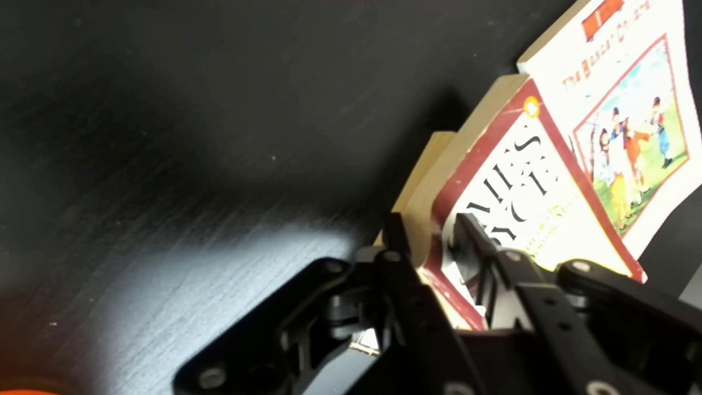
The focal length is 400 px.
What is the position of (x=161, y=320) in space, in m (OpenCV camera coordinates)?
(-0.071, 0.045, 0.148)

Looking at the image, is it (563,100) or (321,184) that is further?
(563,100)

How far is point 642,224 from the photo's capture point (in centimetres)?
30.2

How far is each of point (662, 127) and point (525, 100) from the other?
194mm

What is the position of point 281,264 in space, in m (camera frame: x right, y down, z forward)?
(-0.031, 0.027, 0.169)

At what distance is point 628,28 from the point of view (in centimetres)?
25.1

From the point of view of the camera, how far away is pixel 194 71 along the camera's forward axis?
0.139m

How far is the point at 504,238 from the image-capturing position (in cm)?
17.9

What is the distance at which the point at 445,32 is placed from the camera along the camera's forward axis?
0.193 meters

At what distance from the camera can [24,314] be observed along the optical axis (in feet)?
0.414

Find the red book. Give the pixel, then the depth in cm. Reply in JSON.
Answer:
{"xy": [531, 197], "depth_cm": 18.2}

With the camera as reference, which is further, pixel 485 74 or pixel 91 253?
pixel 485 74

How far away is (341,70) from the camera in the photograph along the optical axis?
0.168 meters

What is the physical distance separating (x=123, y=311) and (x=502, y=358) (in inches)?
4.90

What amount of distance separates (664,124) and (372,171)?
246 millimetres

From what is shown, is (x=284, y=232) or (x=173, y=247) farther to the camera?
(x=284, y=232)

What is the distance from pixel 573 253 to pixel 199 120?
0.185 metres

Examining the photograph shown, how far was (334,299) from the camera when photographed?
0.111m
